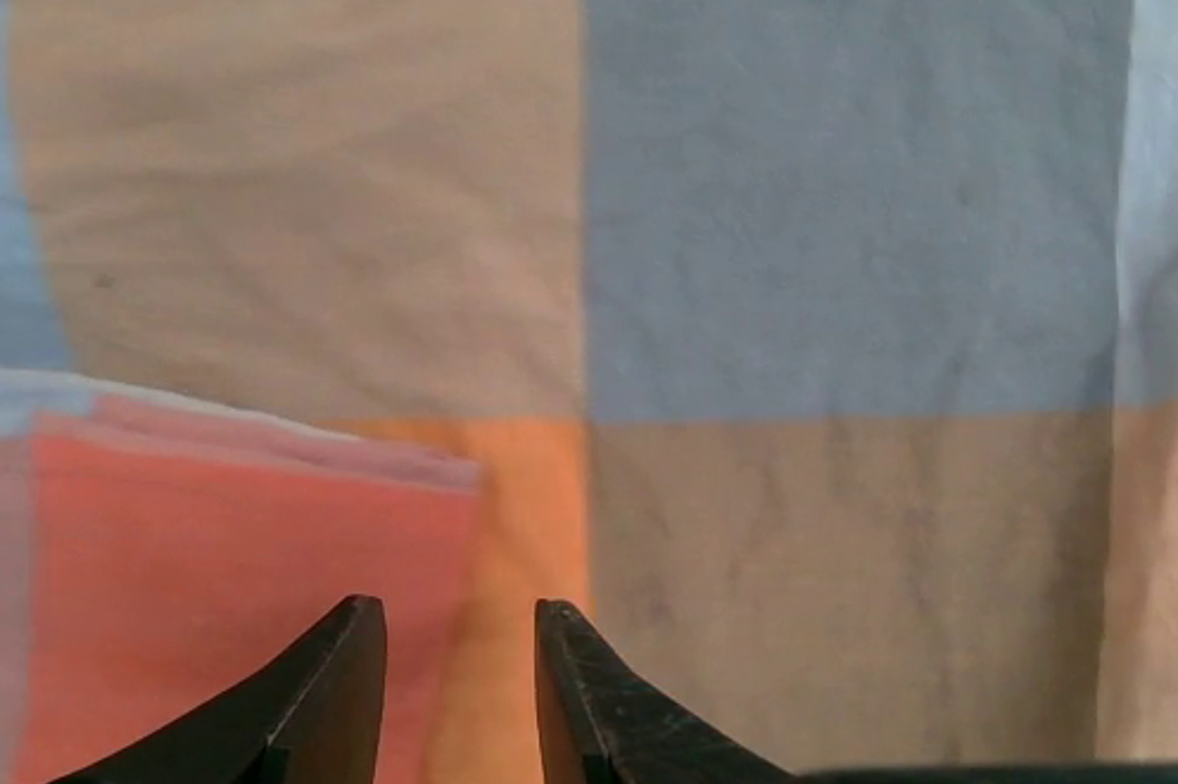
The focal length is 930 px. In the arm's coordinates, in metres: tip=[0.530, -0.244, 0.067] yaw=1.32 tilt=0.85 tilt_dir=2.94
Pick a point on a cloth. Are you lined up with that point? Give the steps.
Cloth: pixel (839, 217)
Where the gripper would land if it went straight down: (469, 588)
Offset right in the picture ≈ 0.073 m
Offset up in the picture ≈ 0.071 m
Picture right, in the arm's axes = (cos(yaw), sin(yaw)) = (cos(1.32), sin(1.32)) = (0.248, 0.969)
Picture up, in the arm's axes = (-sin(yaw), cos(yaw)) = (-0.969, 0.248)
Move = offset right * picture right + offset up * picture up = 0.073 * (0.248, 0.969) + 0.071 * (-0.969, 0.248) = (-0.051, 0.088) m
New position = tip + move = (0.530, -0.244) + (-0.051, 0.088) = (0.479, -0.156) m
Length of the move = sqrt((-0.051)^2 + 0.088^2) = 0.102 m
Lined up (within 0.02 m)? 0.102 >= 0.02, so no
